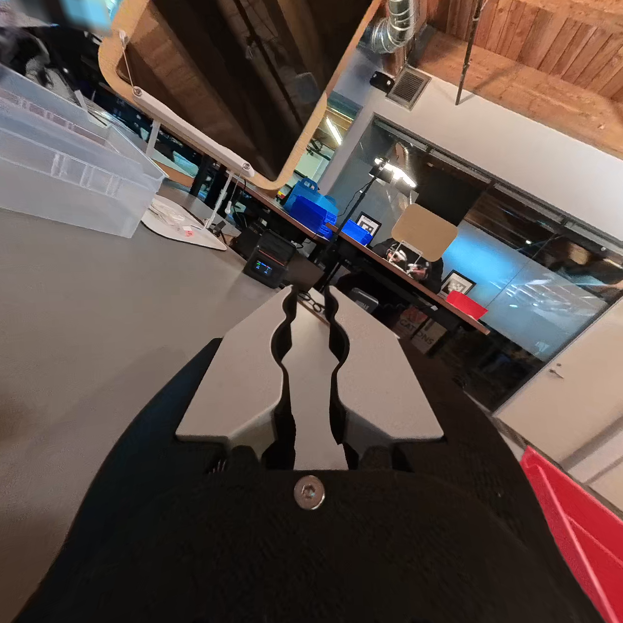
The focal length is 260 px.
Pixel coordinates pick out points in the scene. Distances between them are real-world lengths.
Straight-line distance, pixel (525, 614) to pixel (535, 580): 0.5 centimetres.
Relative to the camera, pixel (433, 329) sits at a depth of 382.8 centimetres.
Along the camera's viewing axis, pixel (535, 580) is 4.0 centimetres out.
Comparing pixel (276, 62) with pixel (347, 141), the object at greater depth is pixel (347, 141).
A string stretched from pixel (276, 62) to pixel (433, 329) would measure 389.6 centimetres.
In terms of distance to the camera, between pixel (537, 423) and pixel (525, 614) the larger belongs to pixel (537, 423).
